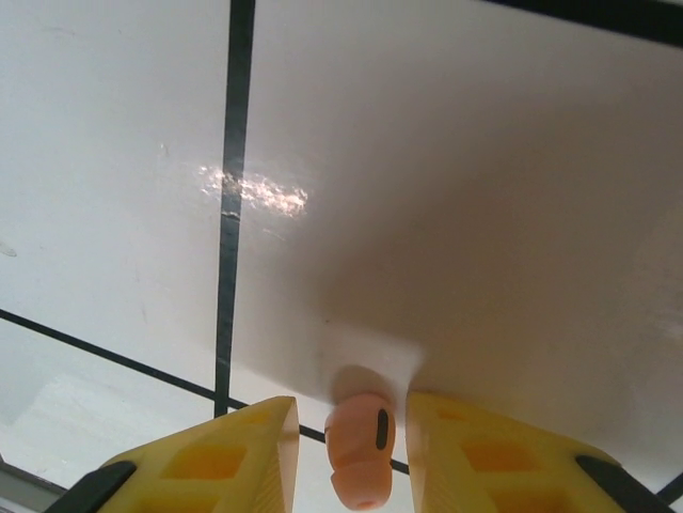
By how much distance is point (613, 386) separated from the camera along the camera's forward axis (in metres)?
0.076

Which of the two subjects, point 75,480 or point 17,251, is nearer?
point 17,251

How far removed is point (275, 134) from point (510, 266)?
4.4cm

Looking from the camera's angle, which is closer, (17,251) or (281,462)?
(281,462)

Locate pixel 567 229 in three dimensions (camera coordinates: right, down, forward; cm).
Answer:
(3.4, -0.5, 6.4)

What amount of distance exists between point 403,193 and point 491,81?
0.020 m

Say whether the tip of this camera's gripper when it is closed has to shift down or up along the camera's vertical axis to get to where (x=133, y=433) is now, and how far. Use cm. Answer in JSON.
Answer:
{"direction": "down", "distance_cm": 2.1}

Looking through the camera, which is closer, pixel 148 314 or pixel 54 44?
pixel 54 44

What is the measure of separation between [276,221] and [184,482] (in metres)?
0.044

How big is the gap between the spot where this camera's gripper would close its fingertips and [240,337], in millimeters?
30

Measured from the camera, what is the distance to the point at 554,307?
2.79 inches

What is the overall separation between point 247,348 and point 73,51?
0.066 meters

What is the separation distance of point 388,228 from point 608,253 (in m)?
0.034

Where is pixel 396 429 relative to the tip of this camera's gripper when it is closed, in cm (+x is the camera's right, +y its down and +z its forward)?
(1.1, 0.5, 0.5)

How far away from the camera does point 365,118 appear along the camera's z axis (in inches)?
2.49

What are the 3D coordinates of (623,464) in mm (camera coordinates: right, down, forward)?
(57, 41, 85)

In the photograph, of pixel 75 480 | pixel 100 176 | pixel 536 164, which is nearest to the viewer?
pixel 536 164

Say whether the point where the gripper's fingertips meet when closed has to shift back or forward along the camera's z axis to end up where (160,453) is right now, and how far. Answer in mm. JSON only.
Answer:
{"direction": "back", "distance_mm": 27}

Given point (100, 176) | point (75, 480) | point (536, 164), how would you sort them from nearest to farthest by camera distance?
point (536, 164) < point (100, 176) < point (75, 480)

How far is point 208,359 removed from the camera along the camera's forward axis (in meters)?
0.104

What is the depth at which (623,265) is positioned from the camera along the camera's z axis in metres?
0.064

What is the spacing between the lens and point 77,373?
125mm

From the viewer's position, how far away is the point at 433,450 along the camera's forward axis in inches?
2.63

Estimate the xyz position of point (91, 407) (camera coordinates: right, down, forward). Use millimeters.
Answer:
(-80, 47, 134)

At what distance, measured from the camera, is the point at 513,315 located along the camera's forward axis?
2.91 inches

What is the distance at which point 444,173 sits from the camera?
2.54 inches
